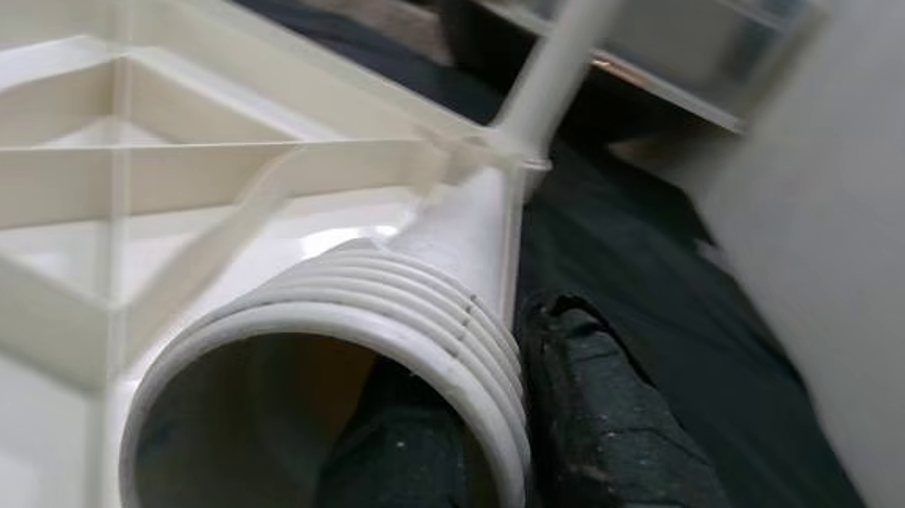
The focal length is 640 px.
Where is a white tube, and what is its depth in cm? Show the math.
Position in the image: (549, 79)
Opposite edges: (560, 3), (609, 27)
Size in pixels = √((609 − 560)² + (27 − 3)²) = 55 px
Real size ≈ 3.6 cm
Depth = focal length × real size / size in pixels = 640 × 3.6 / 55 = 41.9 cm
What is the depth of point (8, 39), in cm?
34.1
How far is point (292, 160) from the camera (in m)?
0.31
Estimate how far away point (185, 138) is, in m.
0.32
